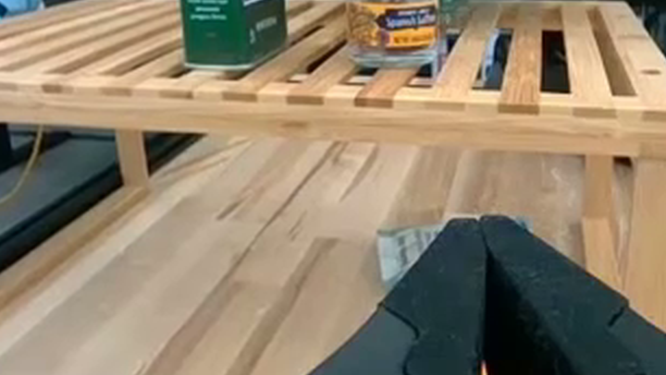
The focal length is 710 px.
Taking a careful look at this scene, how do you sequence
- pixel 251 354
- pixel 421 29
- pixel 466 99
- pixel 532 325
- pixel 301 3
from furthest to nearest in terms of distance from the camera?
pixel 301 3, pixel 251 354, pixel 421 29, pixel 466 99, pixel 532 325

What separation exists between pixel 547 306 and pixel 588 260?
417 mm

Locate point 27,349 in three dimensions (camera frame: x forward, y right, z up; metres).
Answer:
(0.413, -0.167, -0.089)

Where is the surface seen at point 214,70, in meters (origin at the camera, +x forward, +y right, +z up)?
(0.312, -0.051, 0.051)

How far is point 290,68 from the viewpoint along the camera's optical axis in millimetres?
310

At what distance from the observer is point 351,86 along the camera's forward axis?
11.11 inches

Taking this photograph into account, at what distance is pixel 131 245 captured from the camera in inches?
20.42

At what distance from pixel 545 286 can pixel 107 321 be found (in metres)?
0.40

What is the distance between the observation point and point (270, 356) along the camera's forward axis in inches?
15.48

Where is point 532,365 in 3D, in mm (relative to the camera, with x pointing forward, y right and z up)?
(72, 21, -18)

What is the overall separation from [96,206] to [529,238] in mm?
528

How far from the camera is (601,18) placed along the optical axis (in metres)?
0.41

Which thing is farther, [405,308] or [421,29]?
[421,29]

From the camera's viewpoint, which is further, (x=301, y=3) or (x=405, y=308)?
(x=301, y=3)

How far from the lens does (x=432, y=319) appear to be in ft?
0.23

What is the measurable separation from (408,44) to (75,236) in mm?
325

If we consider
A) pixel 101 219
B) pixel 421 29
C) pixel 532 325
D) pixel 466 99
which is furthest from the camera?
pixel 101 219

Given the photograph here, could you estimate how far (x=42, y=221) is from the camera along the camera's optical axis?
52.5 cm

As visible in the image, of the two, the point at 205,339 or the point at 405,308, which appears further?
the point at 205,339

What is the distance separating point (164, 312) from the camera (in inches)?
17.26

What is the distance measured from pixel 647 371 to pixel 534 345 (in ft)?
0.04

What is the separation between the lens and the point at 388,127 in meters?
0.27

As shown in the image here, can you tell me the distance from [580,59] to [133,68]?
20.4cm
